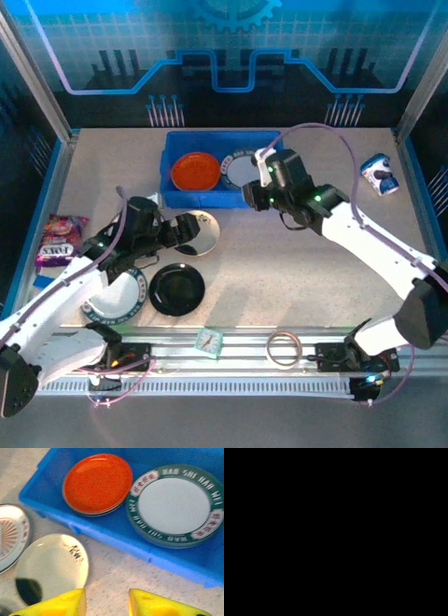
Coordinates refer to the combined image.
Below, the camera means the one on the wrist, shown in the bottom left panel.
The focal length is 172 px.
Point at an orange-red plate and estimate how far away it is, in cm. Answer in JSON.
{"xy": [97, 483], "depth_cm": 38.6}
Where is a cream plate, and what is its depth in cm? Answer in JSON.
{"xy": [52, 565], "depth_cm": 35.0}
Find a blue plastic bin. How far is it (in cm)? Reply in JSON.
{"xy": [108, 539], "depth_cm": 25.4}
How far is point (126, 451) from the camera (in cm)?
39.4
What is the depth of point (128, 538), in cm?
24.0
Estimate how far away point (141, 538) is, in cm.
33.5
